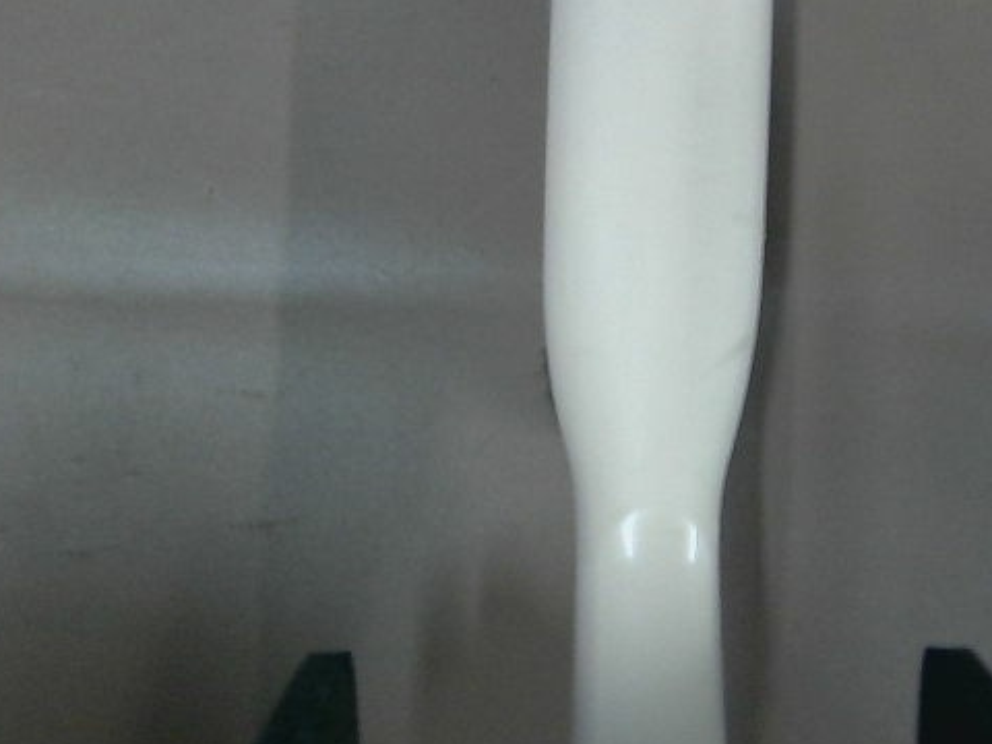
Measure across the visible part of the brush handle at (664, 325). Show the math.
True size ≈ 3.5 cm
Edge pixels: (546, 322), (755, 328)
Size in the image = √((755 − 546)² + (328 − 322)²) = 209 px
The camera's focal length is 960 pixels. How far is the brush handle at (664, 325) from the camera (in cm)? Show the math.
Depth = focal length × true size ÷ size in the image = 960 × 3.5 ÷ 209 = 16.1 cm
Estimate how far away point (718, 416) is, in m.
0.160
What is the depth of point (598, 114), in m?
0.161
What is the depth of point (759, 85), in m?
0.168
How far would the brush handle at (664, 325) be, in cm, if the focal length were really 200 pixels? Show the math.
Depth = focal length × true size ÷ size in the image = 200 × 3.5 ÷ 209 = 3.3 cm
